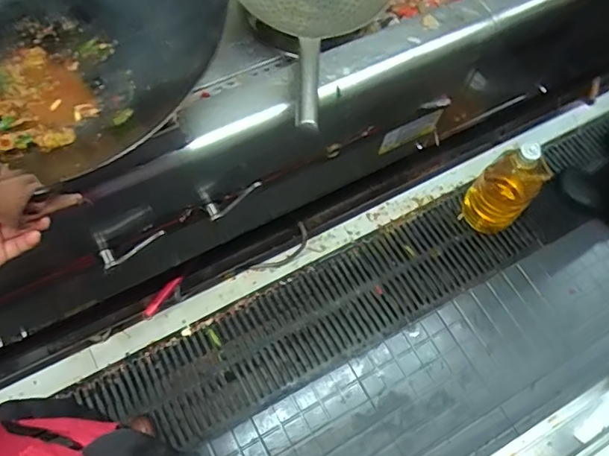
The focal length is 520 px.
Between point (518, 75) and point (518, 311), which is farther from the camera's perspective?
point (518, 311)

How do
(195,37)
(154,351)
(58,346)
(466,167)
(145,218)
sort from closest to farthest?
(195,37), (145,218), (58,346), (154,351), (466,167)

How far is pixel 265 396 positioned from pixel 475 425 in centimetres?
56.6

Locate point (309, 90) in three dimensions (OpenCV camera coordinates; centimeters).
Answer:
(0.7, -20.0, 75.6)

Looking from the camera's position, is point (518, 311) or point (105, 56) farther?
point (518, 311)

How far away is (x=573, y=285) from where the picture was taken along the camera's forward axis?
1.612 meters

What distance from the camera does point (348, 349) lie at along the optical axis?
1.436 meters

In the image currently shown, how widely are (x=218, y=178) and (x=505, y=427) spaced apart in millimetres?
1036

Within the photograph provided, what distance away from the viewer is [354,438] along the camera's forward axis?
1.359 m

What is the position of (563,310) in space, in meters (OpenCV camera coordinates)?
(0.784, 0.250, 1.575)

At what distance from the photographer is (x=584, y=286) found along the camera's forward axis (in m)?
1.616

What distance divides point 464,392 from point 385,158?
699 millimetres

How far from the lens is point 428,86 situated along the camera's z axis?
1.011 m

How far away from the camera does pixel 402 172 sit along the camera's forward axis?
58.58 inches

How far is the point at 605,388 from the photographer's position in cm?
124.7

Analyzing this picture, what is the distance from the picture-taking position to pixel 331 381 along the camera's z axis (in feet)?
4.634

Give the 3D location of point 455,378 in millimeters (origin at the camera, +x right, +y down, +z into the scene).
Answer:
(422, 420, 1451)

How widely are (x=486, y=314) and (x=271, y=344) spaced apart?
64.4 cm

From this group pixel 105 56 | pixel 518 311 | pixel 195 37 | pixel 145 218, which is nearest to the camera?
pixel 195 37

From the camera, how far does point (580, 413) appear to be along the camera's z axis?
120.4 cm

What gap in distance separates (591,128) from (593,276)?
64.5 cm

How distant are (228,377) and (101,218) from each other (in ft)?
2.436
